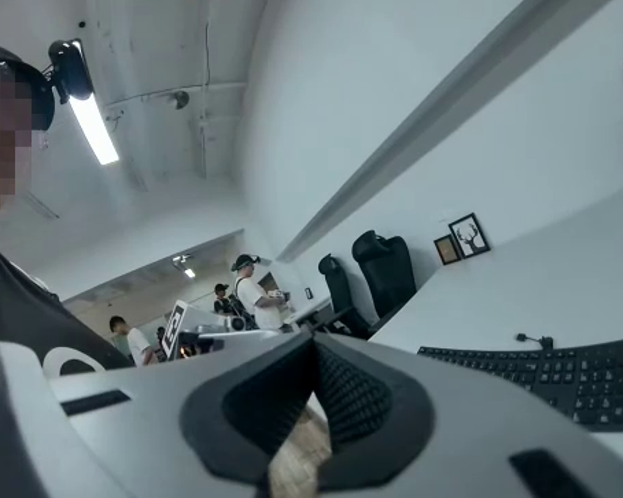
depth order pixel (493, 250) vs pixel (323, 211) - farther: pixel (323, 211)
pixel (161, 259)/pixel (459, 170) farther from lens: pixel (161, 259)
pixel (291, 196) distance to camera: 6.0 ft
depth of pixel (232, 118): 6.7 ft
